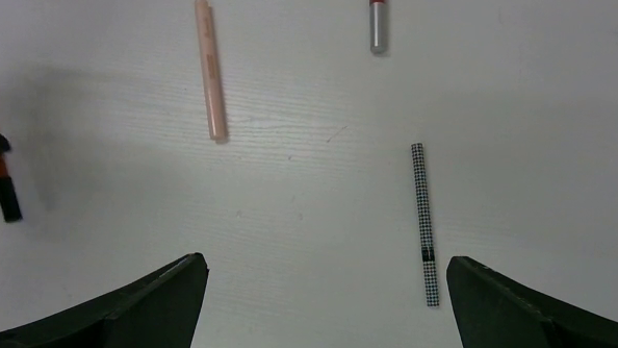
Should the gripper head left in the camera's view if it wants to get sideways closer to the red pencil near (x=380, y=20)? No.
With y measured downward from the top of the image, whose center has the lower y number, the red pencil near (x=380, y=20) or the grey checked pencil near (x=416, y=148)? The red pencil.
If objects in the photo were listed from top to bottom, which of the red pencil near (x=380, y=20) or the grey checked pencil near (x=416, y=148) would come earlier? The red pencil.
